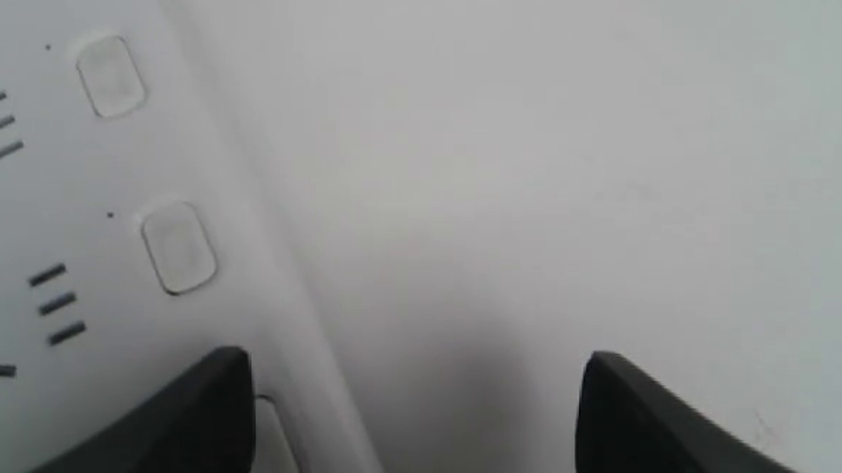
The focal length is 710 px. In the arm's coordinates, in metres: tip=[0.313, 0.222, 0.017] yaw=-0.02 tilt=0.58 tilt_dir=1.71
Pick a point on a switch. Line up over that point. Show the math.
Switch: at (272, 452)
Where the gripper would land: (425, 430)
Error right in the picture: about -0.027 m
Error up in the picture: about -0.003 m
Picture right, in the arm's axes = (cos(yaw), sin(yaw)) = (cos(-0.02), sin(-0.02)) = (1.000, -0.020)
Picture up, in the arm's axes = (-sin(yaw), cos(yaw)) = (0.020, 1.000)
Move = error right * picture right + error up * picture up = -0.027 * (1.000, -0.020) + (-0.003) * (0.020, 1.000) = (-0.027, -0.002) m
Target = tip + move = (0.313, 0.222) + (-0.027, -0.002) = (0.286, 0.220) m
Length of the move = sqrt((-0.027)^2 + (-0.002)^2) = 0.027 m
Lined up before moving (within 0.02 m)? 0.027 >= 0.02, so no
